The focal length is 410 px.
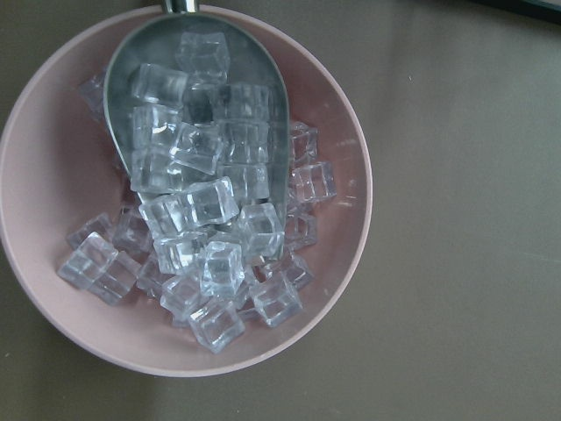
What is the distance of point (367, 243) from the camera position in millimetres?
329

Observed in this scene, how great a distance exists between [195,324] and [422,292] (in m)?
0.19

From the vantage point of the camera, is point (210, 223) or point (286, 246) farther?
point (286, 246)

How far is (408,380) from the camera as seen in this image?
1.097 feet

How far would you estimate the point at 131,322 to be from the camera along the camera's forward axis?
0.25 metres

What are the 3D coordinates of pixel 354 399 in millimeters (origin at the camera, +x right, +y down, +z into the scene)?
(59, 155, 329)

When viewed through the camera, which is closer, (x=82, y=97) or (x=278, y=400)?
(x=82, y=97)

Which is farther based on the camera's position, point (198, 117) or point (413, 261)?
point (413, 261)

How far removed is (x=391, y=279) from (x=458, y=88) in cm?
16.7

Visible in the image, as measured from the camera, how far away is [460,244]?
1.107 feet

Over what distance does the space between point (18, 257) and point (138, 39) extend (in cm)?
12.9

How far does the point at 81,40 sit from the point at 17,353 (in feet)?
0.77

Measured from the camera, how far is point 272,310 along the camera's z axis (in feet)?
0.80

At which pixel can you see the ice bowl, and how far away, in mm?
[334,288], 232 mm

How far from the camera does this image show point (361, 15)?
0.33 meters

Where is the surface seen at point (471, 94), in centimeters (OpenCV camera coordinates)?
(15.7, -9.5, 33.6)

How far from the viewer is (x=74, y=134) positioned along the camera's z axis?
0.25m

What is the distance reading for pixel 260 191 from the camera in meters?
0.23
